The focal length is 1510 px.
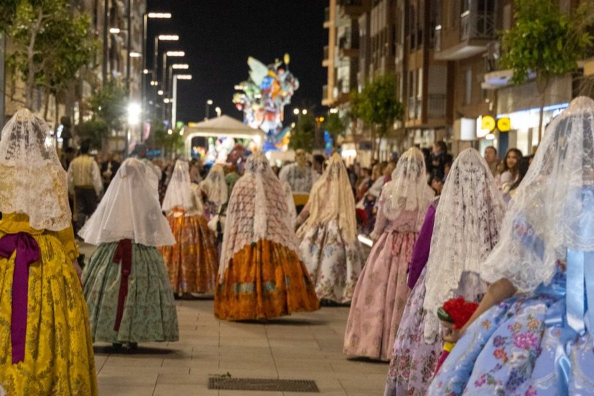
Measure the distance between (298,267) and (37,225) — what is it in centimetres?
796

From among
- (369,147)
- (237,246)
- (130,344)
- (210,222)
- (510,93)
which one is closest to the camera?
(130,344)

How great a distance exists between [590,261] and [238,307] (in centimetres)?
1148

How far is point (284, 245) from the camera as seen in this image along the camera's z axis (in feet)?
57.6

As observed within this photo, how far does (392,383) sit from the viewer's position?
10.2 meters

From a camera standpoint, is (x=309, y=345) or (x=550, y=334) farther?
(x=309, y=345)

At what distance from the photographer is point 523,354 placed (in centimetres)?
582

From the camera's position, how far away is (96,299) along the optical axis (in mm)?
13963

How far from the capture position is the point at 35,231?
10.2 metres

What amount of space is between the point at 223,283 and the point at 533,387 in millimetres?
11916

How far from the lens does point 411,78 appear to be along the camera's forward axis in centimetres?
6443

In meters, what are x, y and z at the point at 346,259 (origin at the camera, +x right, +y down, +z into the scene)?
(0.65, 0.80, 19.71)

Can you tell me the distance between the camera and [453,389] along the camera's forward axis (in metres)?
5.93

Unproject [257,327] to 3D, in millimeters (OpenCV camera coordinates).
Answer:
(-443, 1460, 16926)

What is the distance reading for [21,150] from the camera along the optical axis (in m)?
10.0

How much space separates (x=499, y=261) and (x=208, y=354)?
8.38m

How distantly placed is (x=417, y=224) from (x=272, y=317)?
4.29 meters

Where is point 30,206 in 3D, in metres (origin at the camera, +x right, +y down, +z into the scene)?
(-1.78, 0.06, 10.05)

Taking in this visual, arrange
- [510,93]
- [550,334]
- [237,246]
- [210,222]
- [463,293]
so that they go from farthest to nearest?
[510,93] → [210,222] → [237,246] → [463,293] → [550,334]

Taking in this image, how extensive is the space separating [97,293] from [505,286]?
8.18 m

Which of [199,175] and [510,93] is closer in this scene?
[199,175]

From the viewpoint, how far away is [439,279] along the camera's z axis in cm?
946

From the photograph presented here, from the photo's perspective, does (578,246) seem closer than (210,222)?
Yes
